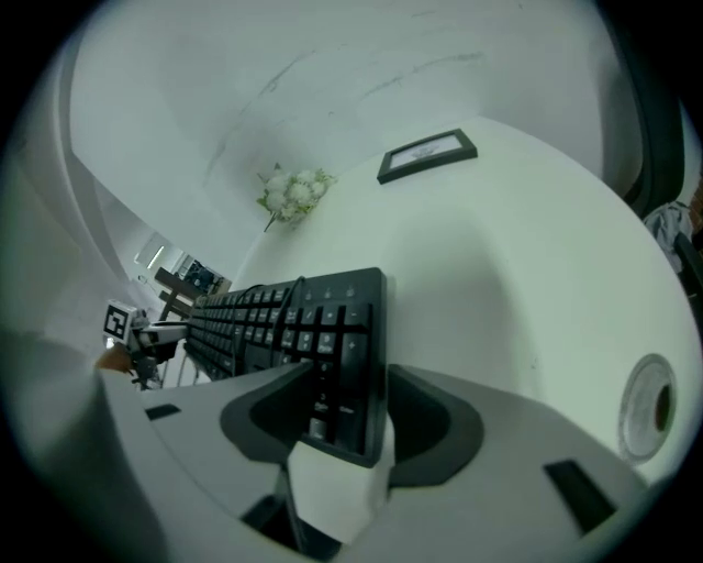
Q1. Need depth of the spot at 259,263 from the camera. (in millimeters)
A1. 403mm or so.

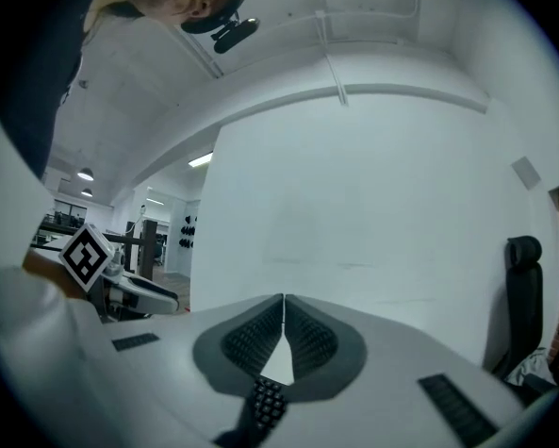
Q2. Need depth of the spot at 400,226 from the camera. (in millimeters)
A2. 490mm or so.

